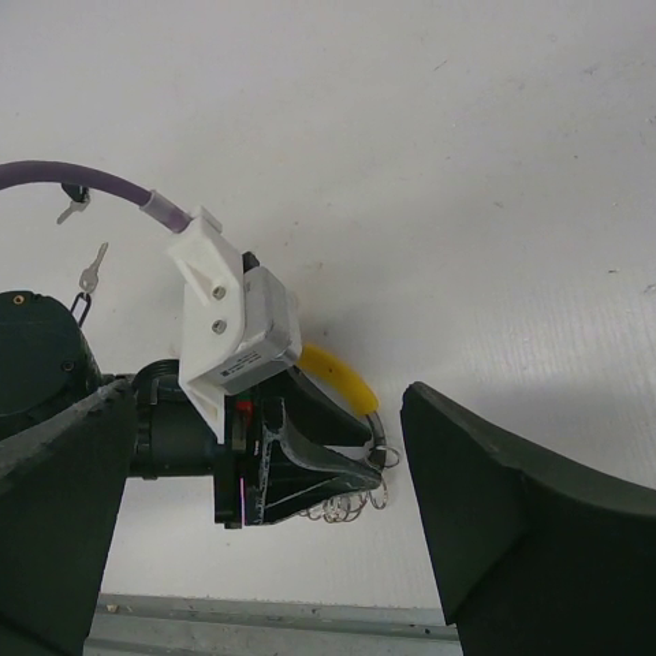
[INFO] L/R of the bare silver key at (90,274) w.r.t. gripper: Left.
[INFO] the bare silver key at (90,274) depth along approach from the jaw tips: 291 mm.
